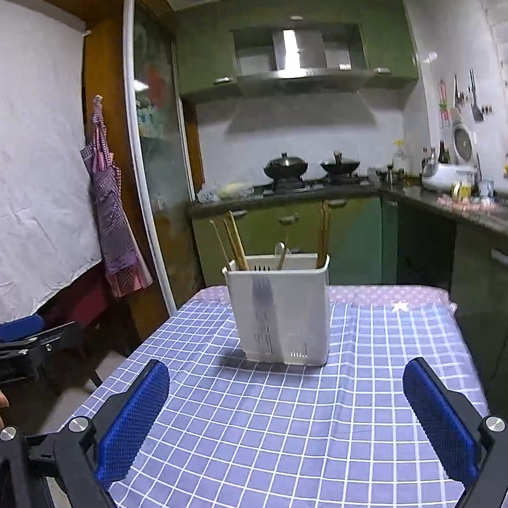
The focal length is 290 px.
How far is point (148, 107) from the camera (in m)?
1.259
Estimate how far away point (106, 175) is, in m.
1.129
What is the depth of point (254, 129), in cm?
208.4
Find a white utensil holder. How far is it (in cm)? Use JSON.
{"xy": [280, 310], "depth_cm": 39.8}
